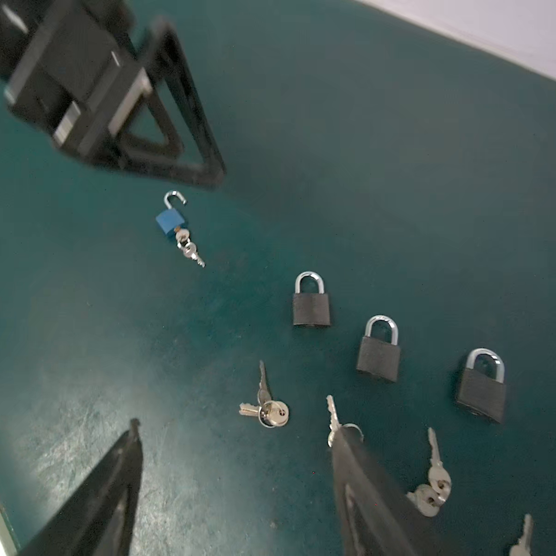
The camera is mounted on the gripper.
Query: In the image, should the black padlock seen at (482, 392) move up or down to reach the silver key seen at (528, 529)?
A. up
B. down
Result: B
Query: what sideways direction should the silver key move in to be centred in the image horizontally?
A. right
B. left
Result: B
